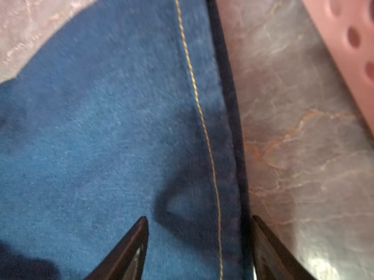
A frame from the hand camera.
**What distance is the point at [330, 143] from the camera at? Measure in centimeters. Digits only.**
8.1

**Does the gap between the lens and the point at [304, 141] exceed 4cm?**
yep

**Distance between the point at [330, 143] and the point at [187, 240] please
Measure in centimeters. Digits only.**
10.3

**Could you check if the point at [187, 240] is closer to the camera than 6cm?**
nope

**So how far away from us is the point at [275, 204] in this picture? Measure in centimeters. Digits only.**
9.2

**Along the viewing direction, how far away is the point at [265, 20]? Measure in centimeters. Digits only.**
9.2

